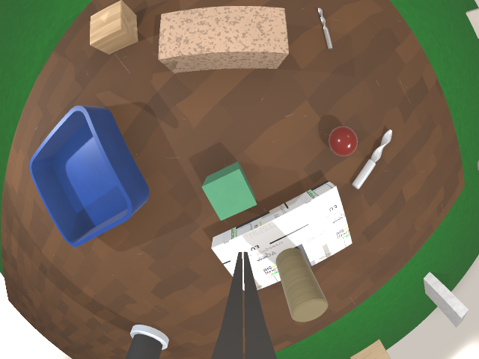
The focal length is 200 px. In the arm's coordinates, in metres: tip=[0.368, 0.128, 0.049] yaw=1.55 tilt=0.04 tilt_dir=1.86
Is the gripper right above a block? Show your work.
Block: at (229, 191)
Where the gripper would land: (238, 200)
Offset right in the image ~ -0.009 m
Offset up in the image ~ 0.010 m
Image right, in the arm's axes = (cos(yaw), sin(yaw)) = (cos(1.55), sin(1.55)) = (0.021, 1.000)
Image up, in the arm's axes = (-sin(yaw), cos(yaw)) = (-1.000, 0.021)
Move = offset right * image right + offset up * image up = -0.009 * (0.021, 1.000) + 0.010 * (-1.000, 0.021) = (-0.010, -0.009) m
New position = tip + move = (0.368, 0.128) + (-0.010, -0.009) = (0.358, 0.119) m
Distance to move = sqrt((-0.010)**2 + (-0.009)**2) = 0.013 m
Lined up (within 0.02 m)? 0.013 < 0.02, so yes
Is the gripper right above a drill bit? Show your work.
Drill bit: at (371, 161)
Where the gripper would land: (238, 200)
Offset right in the image ~ 0.177 m
Offset up in the image ~ 0.034 m
Image right, in the arm's axes = (cos(yaw), sin(yaw)) = (cos(1.55), sin(1.55)) = (0.021, 1.000)
Image up, in the arm's axes = (-sin(yaw), cos(yaw)) = (-1.000, 0.021)
Move = offset right * image right + offset up * image up = 0.177 * (0.021, 1.000) + 0.034 * (-1.000, 0.021) = (-0.030, 0.178) m
New position = tip + move = (0.368, 0.128) + (-0.030, 0.178) = (0.338, 0.306) m
Distance to move = sqrt((-0.030)**2 + 0.178**2) = 0.181 m
Lined up (within 0.02 m)? 0.181 >= 0.02, so no
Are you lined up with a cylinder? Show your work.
Cylinder: at (300, 286)
Where the gripper would land: (238, 200)
Offset right in the image ~ 0.057 m
Offset up in the image ~ -0.073 m
Image right, in the arm's axes = (cos(yaw), sin(yaw)) = (cos(1.55), sin(1.55)) = (0.021, 1.000)
Image up, in the arm's axes = (-sin(yaw), cos(yaw)) = (-1.000, 0.021)
Move = offset right * image right + offset up * image up = 0.057 * (0.021, 1.000) + (-0.073) * (-1.000, 0.021) = (0.074, 0.055) m
New position = tip + move = (0.368, 0.128) + (0.074, 0.055) = (0.442, 0.183) m
Distance to move = sqrt(0.074**2 + 0.055**2) = 0.092 m
Lined up (within 0.02 m)? 0.092 >= 0.02, so no
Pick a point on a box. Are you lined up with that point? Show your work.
Box: at (285, 229)
Where the gripper would land: (238, 200)
Offset right in the image ~ 0.054 m
Offset up in the image ~ -0.045 m
Image right, in the arm's axes = (cos(yaw), sin(yaw)) = (cos(1.55), sin(1.55)) = (0.021, 1.000)
Image up, in the arm's axes = (-sin(yaw), cos(yaw)) = (-1.000, 0.021)
Move = offset right * image right + offset up * image up = 0.054 * (0.021, 1.000) + (-0.045) * (-1.000, 0.021) = (0.046, 0.053) m
New position = tip + move = (0.368, 0.128) + (0.046, 0.053) = (0.414, 0.181) m
Distance to move = sqrt(0.046**2 + 0.053**2) = 0.070 m
Lined up (within 0.02 m)? 0.070 >= 0.02, so no
